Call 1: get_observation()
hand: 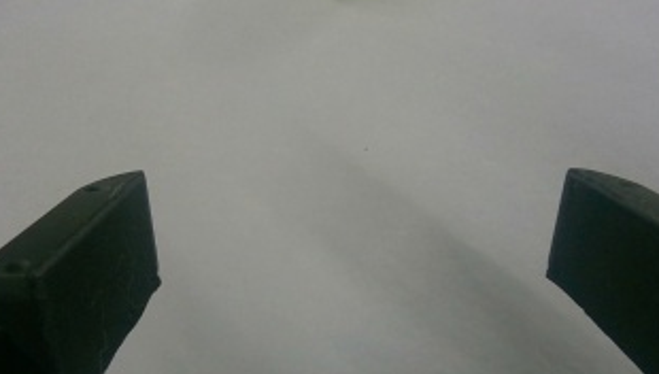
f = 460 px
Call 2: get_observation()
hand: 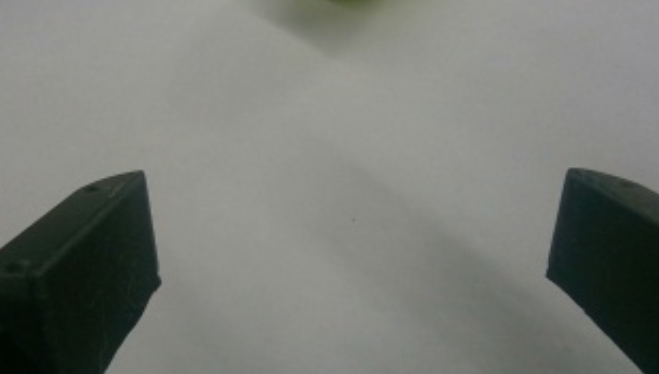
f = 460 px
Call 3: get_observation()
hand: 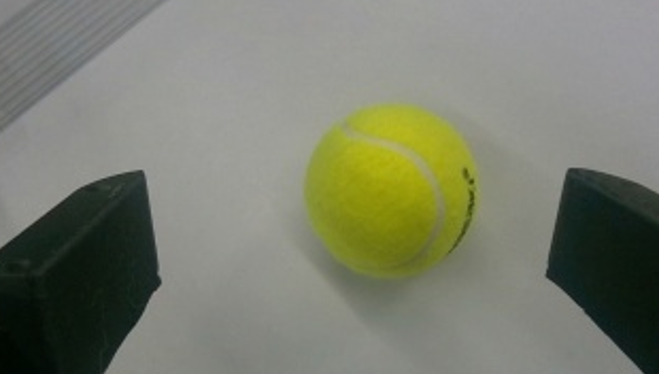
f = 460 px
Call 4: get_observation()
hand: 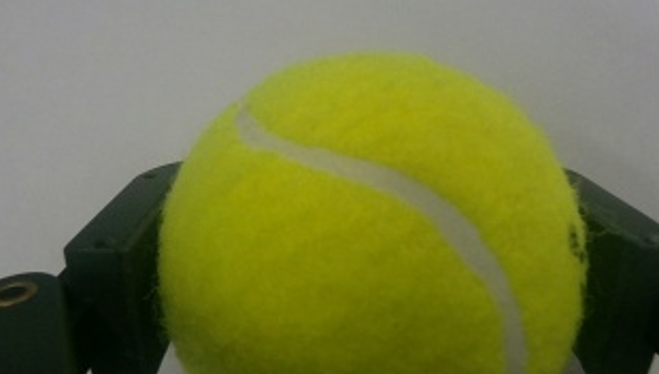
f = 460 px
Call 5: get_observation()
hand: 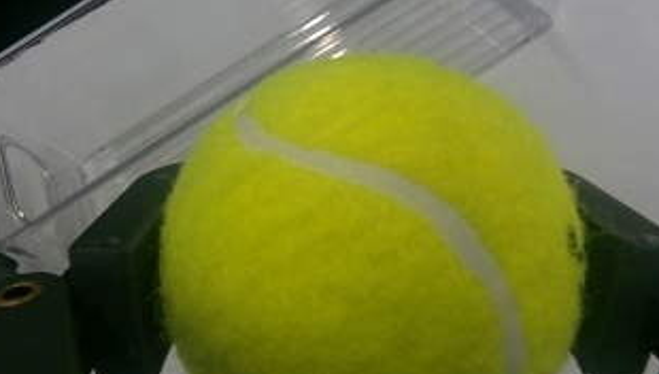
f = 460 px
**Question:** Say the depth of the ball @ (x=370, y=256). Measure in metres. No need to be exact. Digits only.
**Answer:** 0.06

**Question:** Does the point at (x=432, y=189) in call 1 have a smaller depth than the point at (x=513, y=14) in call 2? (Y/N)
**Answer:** Y

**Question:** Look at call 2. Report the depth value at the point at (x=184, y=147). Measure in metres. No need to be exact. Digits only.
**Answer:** 0.19

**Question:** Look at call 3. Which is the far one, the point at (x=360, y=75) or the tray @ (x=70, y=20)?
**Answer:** tray @ (x=70, y=20)

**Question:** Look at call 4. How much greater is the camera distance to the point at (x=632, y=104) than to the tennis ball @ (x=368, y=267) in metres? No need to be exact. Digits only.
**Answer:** 0.06

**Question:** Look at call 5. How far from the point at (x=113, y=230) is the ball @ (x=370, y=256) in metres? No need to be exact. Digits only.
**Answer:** 0.04

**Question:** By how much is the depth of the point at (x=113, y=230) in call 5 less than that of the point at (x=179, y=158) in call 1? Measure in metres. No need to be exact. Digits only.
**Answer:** 0.11

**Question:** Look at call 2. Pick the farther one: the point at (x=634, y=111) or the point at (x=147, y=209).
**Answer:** point at (x=634, y=111)

